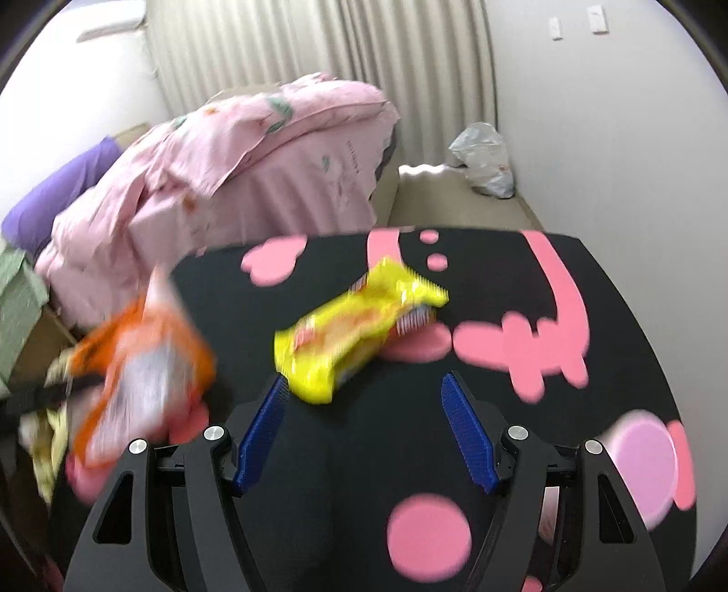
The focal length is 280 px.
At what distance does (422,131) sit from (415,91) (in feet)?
1.022

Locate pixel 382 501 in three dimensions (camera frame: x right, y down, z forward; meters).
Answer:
(0.009, 0.100, 0.119)

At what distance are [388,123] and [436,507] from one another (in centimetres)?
131.9

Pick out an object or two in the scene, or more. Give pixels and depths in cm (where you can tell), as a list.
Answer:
- pink cup (645, 464)
- yellow snack wrapper (355, 328): 18.2 cm
- white plastic bag (484, 159): 131.3 cm

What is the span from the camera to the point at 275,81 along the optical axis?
5.127ft

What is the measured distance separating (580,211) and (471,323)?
36.05 inches

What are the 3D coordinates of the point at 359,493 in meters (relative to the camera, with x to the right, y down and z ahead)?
(-0.003, 0.098, 0.123)

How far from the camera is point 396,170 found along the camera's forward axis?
5.352 ft

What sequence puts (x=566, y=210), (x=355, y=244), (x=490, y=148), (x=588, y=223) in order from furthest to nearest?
(x=490, y=148) > (x=566, y=210) > (x=588, y=223) > (x=355, y=244)

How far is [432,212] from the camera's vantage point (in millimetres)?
1380

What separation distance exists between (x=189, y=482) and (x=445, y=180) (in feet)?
6.390

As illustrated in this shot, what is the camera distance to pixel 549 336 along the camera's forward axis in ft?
0.581

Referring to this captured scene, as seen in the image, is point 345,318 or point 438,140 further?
point 438,140

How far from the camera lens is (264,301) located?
0.242 metres

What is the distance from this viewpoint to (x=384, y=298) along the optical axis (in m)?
0.210

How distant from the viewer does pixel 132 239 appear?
43.6 cm

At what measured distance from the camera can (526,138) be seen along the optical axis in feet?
3.542

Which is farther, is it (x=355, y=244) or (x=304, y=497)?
(x=355, y=244)
